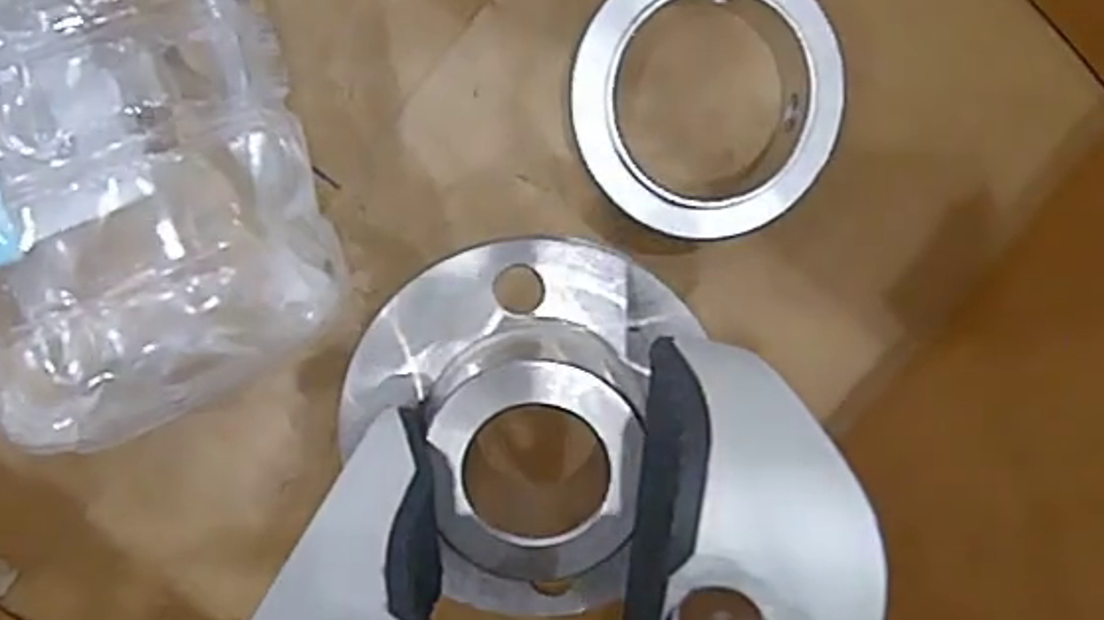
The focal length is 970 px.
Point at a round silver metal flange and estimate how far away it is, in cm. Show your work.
Location: (799, 34)
Opposite edges: (569, 94), (843, 94)
Apparent size = 843 − 569 = 274 px
True size ≈ 5.2 cm
Depth = focal length × true size ÷ apparent size = 970 × 5.2 ÷ 274 = 18.4 cm
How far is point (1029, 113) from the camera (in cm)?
19.6
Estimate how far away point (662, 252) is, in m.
0.198
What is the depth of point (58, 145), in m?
0.133
